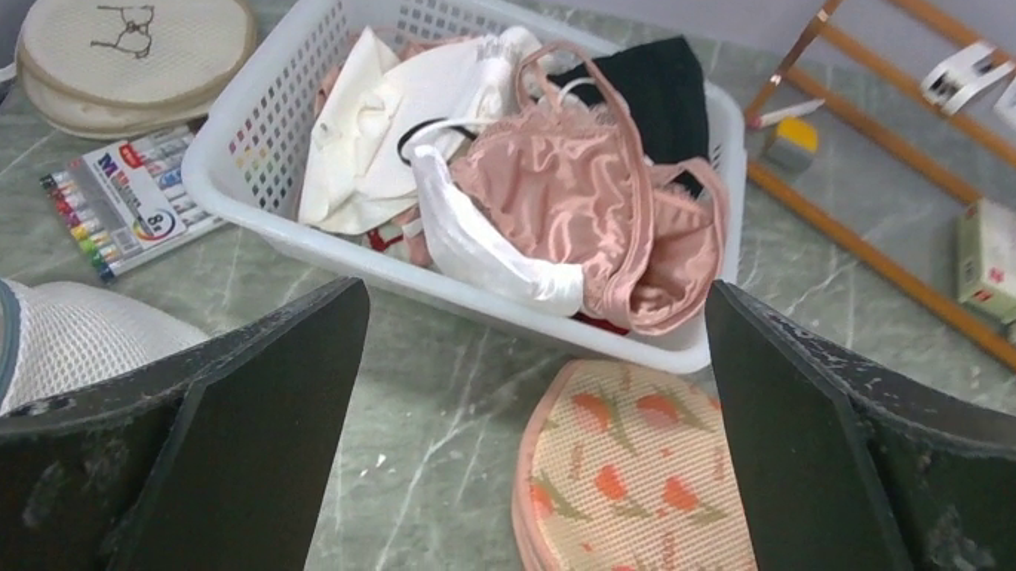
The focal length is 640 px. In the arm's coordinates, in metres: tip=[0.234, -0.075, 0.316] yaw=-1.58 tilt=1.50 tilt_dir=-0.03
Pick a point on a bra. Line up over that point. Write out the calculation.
Bra: at (588, 206)
Going straight down, the gripper lands at: (421, 521)
Offset right in the image ≈ 0.086 m
Offset up in the image ≈ 0.202 m
Image right, in the arm's axes = (cos(yaw), sin(yaw)) = (cos(-1.58), sin(-1.58)) = (-0.009, -1.000)
Image up, in the arm's axes = (-sin(yaw), cos(yaw)) = (1.000, -0.009)
Move = offset right * image right + offset up * image up = 0.086 * (-0.009, -1.000) + 0.202 * (1.000, -0.009) = (0.201, -0.088) m
New position = tip + move = (0.234, -0.075) + (0.201, -0.088) = (0.435, -0.163) m
Distance to move = sqrt(0.201^2 + (-0.088)^2) = 0.219 m
Lined up already (within 0.02 m)? 0.219 >= 0.02, so no
